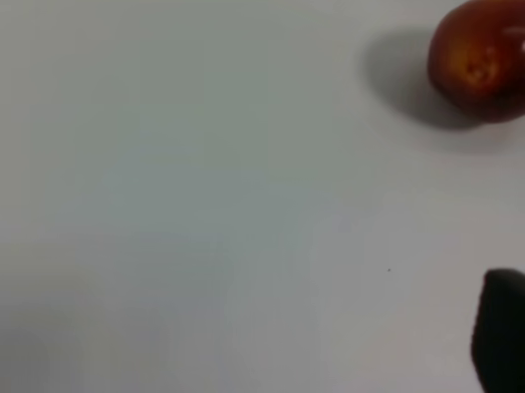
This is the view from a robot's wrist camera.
To center on the apple @ 479,58, the arm must translate right.
Counting only the direction the gripper points, the apple @ 479,58 is ahead of the jaw tips by 24 centimetres.
